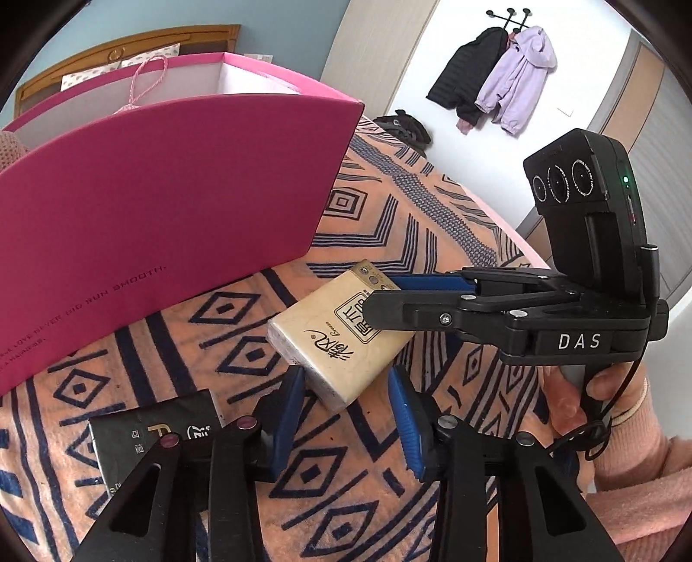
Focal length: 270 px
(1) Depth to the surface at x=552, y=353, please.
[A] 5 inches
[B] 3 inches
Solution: B
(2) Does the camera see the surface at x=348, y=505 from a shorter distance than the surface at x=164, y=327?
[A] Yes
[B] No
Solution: A
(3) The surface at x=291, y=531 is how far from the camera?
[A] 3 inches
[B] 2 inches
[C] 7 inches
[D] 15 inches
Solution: A
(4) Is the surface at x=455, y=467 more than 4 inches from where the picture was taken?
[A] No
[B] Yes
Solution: A
